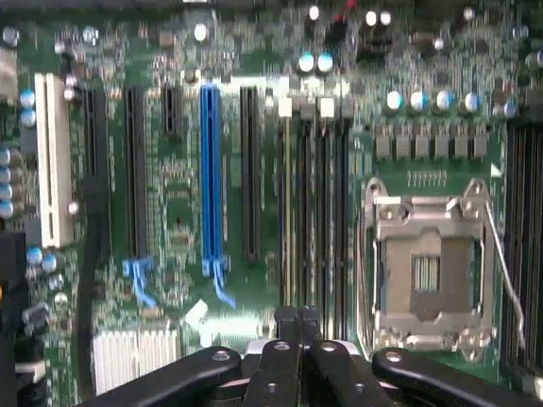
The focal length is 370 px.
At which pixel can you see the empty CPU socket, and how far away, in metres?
[425,260], 0.201 metres

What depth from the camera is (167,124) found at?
0.192m

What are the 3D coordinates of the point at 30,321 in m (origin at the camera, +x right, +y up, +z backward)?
(-0.128, -0.063, -0.196)

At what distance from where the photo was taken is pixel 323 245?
20.1 centimetres

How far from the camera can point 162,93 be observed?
0.628 ft

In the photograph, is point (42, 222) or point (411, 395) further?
point (42, 222)

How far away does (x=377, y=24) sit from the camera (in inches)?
7.46

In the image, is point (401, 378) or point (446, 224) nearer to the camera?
point (401, 378)

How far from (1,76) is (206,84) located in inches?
3.94

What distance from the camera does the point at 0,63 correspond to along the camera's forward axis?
0.182 metres

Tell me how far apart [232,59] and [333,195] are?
0.296 ft

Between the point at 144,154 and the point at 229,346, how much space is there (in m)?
0.115

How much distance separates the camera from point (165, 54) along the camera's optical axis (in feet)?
0.650

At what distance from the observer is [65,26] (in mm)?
197

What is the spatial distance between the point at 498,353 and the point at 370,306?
3.12 inches

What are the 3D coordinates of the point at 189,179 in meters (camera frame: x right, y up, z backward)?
(-0.044, 0.013, -0.201)

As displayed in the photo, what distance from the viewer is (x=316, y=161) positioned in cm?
19.9
